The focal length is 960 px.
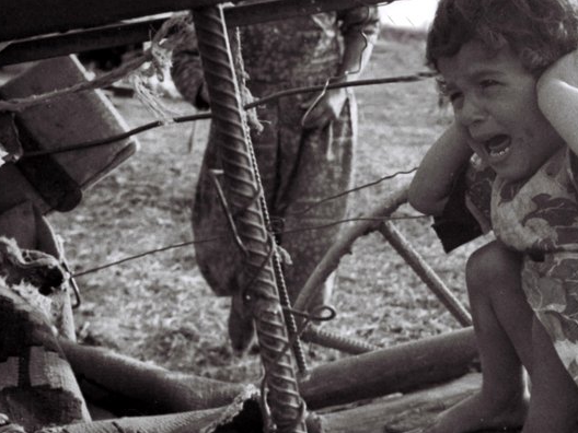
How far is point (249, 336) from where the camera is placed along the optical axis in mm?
4529

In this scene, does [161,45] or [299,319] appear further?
[299,319]

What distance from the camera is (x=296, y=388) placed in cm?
113

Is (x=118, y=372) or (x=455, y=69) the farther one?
(x=118, y=372)

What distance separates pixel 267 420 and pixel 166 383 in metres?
0.59

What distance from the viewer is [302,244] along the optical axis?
4.08 metres

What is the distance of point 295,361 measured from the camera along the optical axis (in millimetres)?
2852

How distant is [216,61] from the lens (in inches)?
41.2

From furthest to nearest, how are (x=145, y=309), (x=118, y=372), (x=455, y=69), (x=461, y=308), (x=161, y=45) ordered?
(x=145, y=309) > (x=461, y=308) > (x=118, y=372) > (x=455, y=69) > (x=161, y=45)

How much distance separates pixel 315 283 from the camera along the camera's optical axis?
10.9 feet

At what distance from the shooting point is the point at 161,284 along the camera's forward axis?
22.2ft

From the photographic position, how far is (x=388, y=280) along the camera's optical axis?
6.67 meters

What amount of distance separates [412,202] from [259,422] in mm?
584

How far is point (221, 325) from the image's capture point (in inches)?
236

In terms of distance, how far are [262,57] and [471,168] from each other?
1.77 meters

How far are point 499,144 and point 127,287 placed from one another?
5.13 m

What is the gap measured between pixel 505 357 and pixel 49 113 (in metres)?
1.31

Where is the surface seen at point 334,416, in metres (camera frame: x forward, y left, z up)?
(2.51, -0.12, -0.51)

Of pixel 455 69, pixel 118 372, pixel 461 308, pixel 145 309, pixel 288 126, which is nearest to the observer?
pixel 455 69

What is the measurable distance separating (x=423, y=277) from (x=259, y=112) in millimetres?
961

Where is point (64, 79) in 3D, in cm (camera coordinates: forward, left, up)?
(259, 58, 36)

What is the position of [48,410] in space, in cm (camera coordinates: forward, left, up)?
(200, 46, -38)

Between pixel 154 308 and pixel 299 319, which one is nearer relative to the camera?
pixel 299 319
